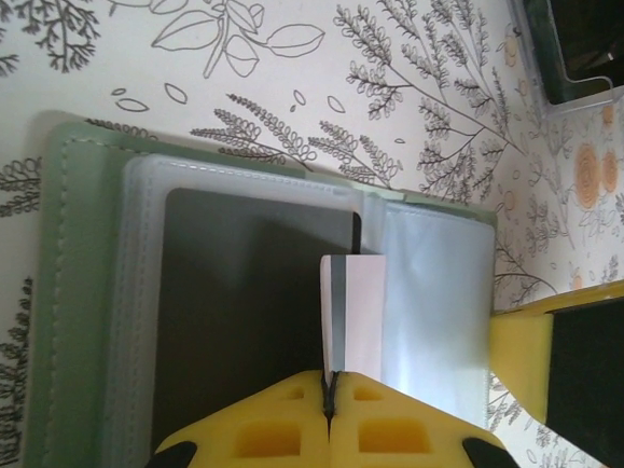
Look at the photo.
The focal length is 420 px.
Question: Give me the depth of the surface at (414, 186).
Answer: I'd say 15 cm.

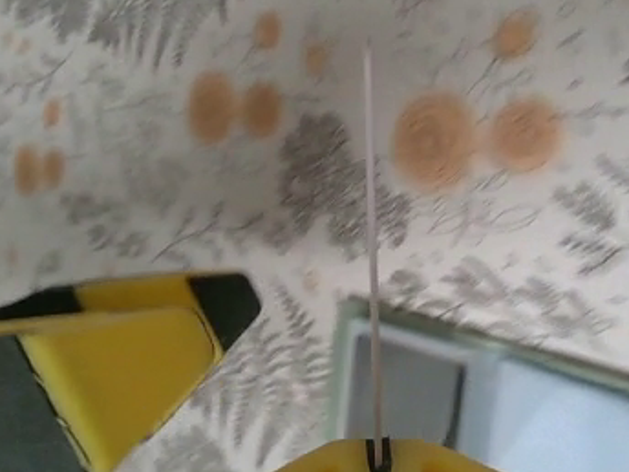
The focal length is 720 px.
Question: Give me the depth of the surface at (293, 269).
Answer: I'd say 35 cm.

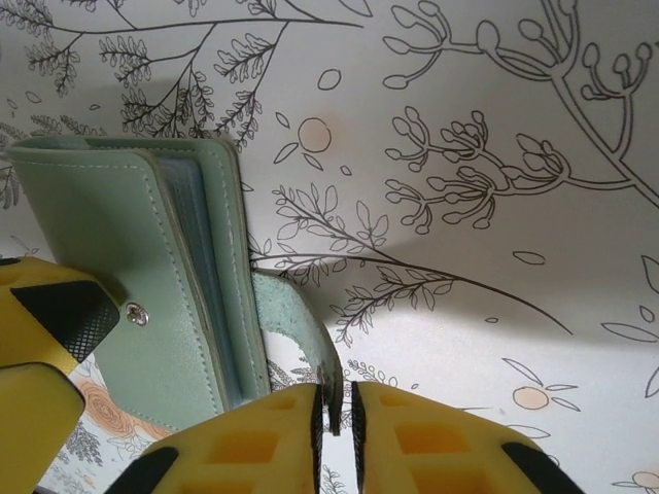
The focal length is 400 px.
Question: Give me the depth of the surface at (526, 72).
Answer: I'd say 8 cm.

